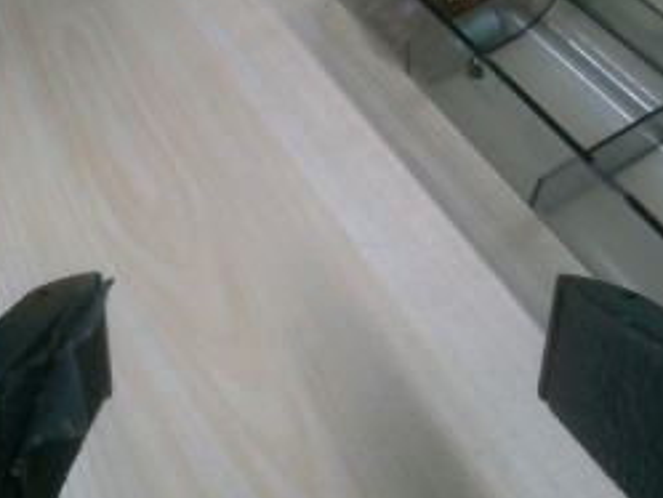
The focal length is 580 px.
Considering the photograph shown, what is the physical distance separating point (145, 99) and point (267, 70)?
0.153ft

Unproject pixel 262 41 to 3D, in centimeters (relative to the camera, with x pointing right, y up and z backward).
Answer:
(-2.6, 7.8, -21.7)

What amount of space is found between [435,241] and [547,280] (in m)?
0.033

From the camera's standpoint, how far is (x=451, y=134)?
0.192 m

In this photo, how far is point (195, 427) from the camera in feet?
0.520

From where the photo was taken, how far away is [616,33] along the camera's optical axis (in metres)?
0.202

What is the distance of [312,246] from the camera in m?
0.180

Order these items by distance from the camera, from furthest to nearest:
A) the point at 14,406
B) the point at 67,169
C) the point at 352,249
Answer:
the point at 67,169
the point at 352,249
the point at 14,406

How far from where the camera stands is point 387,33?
0.633 feet

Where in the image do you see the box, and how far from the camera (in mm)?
(640, 91), 192 mm

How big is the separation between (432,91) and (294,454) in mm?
124

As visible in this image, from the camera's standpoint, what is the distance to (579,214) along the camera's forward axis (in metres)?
0.175

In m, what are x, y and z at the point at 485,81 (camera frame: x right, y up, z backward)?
(0.038, 0.042, -0.151)

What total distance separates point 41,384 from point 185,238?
0.118 metres

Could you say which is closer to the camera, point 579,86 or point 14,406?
point 14,406

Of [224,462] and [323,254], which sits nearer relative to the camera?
[224,462]

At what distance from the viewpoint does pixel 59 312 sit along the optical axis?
3.10 inches

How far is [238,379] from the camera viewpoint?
0.163 m
